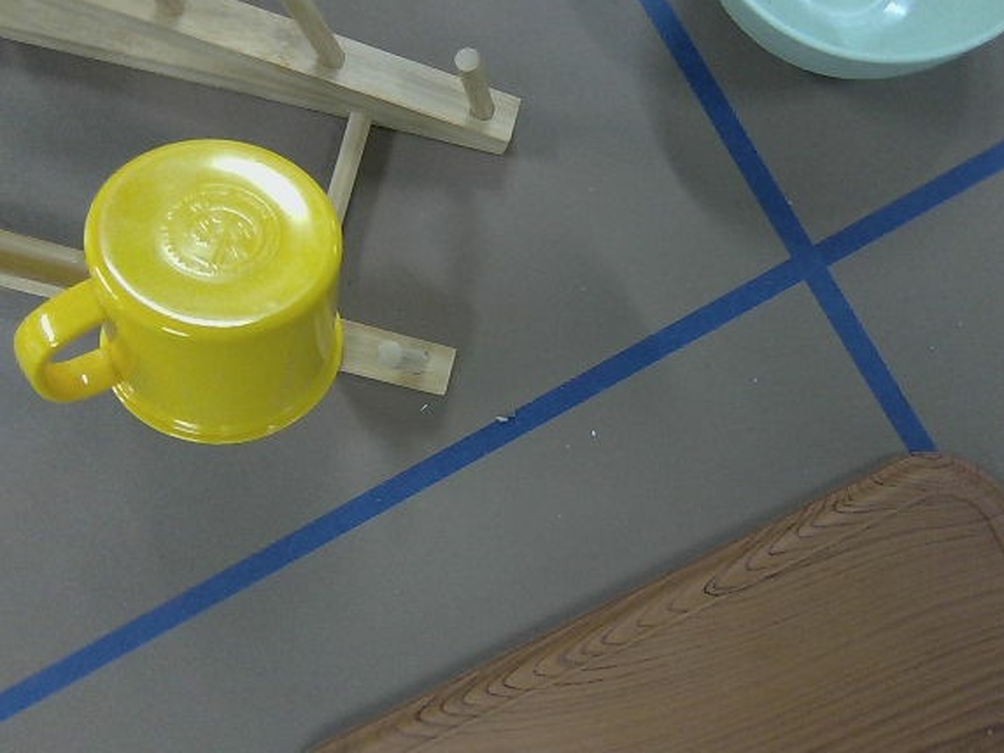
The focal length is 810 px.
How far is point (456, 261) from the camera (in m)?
0.325
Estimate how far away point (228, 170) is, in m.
0.228
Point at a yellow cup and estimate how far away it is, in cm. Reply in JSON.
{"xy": [207, 293], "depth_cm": 21.4}
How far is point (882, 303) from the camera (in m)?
0.320
